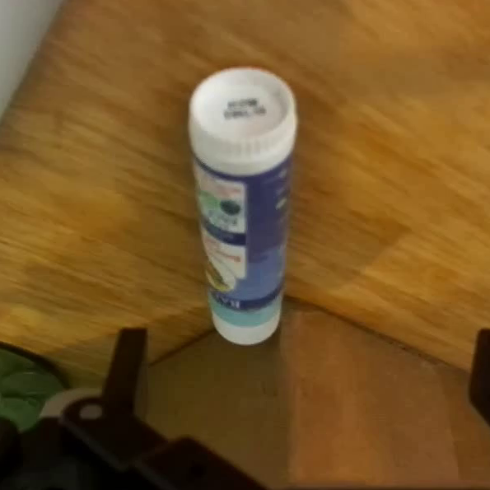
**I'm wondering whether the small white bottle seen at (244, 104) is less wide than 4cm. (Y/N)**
Y

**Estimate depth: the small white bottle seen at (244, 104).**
From the lens, the small white bottle seen at (244, 104) is about 113mm away.

